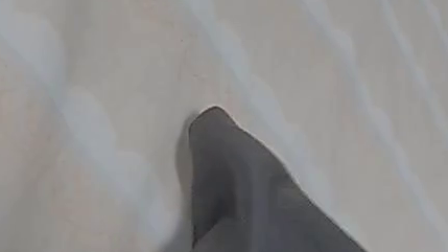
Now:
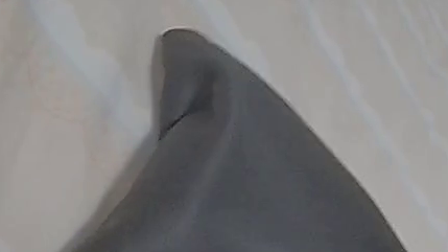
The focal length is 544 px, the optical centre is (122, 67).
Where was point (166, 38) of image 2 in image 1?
[197, 123]
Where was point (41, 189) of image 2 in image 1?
out of view
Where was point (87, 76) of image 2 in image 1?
[114, 181]
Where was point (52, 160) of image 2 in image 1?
out of view
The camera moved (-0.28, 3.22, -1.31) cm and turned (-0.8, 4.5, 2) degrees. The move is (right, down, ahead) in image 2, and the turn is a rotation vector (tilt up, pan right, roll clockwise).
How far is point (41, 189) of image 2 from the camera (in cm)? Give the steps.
In image 1: out of view, so can't triangulate
Depth by eye: about 16.8 cm
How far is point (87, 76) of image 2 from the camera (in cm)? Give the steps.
In image 1: (114, 181)
Lens distortion: small
Corrected for the turn = (114, 181) rotated by (0.8, -4.5, -2) degrees = (75, 174)
Shift in y = 174 - 76 = 98 px
Pixels from centre = 174 - 67 = 107 px
Depth = (focal length * move down - pixels from centre * move ahead) / shift = (544 * 3.22 - 107 * (-1.31)) / 98 = (1751.68 - (-140.17)) / 98 = 1891.85 / 98 = 19.3 cm
